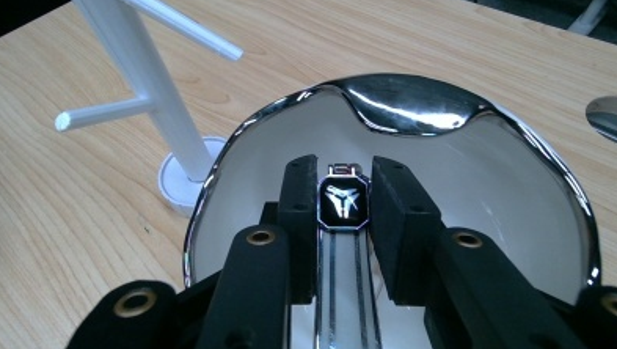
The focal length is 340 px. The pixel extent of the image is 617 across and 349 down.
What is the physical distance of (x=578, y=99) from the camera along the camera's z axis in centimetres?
24.9

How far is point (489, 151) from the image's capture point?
0.398ft

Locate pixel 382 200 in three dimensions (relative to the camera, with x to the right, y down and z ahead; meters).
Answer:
(0.020, 0.007, 0.090)

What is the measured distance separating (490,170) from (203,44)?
0.125 meters

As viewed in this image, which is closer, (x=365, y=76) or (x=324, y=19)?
(x=365, y=76)

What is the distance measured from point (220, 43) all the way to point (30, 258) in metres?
0.198

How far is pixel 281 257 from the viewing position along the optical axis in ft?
0.217

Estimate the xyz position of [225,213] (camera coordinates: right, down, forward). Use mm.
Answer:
(-34, 16, 142)

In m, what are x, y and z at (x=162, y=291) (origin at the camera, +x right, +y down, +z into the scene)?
(-0.026, 0.021, 0.062)

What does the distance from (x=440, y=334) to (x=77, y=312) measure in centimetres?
21.3

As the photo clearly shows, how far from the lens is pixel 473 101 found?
10.3cm

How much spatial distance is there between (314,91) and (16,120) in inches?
12.39

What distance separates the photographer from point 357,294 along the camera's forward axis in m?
0.079

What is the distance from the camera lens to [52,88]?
12.65 inches

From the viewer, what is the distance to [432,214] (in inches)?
2.87

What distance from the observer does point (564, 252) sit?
0.336 feet

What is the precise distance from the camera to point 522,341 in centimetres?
4.6

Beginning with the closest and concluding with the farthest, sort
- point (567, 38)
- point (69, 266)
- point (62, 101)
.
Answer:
1. point (69, 266)
2. point (567, 38)
3. point (62, 101)

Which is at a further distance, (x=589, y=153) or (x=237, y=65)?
(x=237, y=65)

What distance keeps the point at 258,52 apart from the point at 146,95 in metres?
0.175

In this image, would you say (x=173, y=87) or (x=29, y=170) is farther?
(x=29, y=170)

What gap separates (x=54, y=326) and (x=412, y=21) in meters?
0.361

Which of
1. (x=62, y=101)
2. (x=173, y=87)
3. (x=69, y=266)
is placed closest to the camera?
(x=173, y=87)
